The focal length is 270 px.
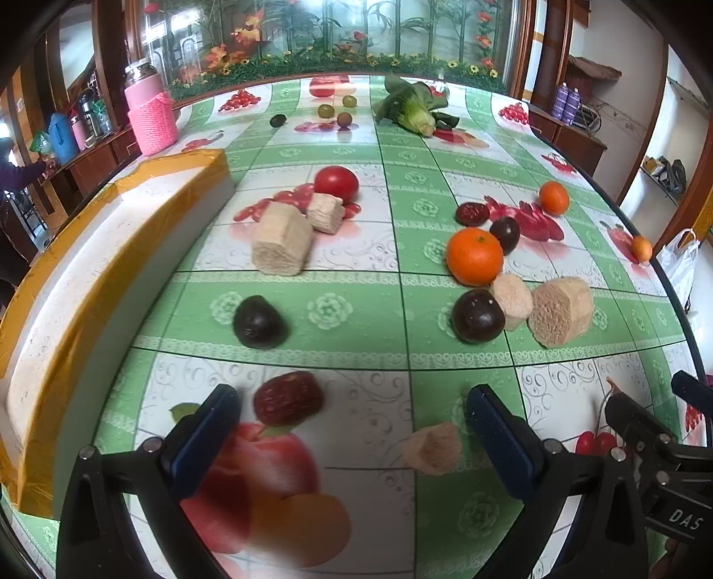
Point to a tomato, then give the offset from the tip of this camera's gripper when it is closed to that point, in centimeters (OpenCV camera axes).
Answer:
(337, 182), offset (-1.0, -12.1, 4.6)

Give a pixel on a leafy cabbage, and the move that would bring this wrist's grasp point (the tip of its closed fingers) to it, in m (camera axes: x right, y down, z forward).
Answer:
[412,108], offset (0.080, -0.293, 0.151)

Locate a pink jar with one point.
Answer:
(149, 106)

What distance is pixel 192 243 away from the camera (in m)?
0.168

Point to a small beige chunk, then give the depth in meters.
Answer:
[434,448], 0.100 meters

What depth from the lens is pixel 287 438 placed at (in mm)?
103

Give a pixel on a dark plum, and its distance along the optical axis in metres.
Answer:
(258, 321), 0.117 metres

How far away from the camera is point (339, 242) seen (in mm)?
171

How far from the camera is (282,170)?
23.3 cm

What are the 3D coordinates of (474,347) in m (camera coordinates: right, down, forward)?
(0.063, 0.020, 0.129)

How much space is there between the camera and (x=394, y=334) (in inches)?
5.26

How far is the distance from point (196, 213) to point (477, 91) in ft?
1.832

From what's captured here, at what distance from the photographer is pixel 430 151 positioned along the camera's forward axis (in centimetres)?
26.6

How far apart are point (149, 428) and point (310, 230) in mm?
142

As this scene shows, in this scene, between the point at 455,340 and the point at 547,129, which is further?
the point at 547,129

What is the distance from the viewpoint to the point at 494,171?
0.251 metres

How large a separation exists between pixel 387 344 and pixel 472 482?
0.077 meters

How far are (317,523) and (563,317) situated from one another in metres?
0.150

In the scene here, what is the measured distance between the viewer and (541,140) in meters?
0.372

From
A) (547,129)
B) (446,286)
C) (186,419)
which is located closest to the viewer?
(186,419)

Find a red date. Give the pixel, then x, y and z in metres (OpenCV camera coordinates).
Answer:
[288, 397], at (-0.025, 0.035, 0.100)

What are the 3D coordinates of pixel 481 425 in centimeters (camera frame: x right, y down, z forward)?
(5.1, 4.7, 9.2)

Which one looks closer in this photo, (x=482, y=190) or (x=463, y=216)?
(x=463, y=216)
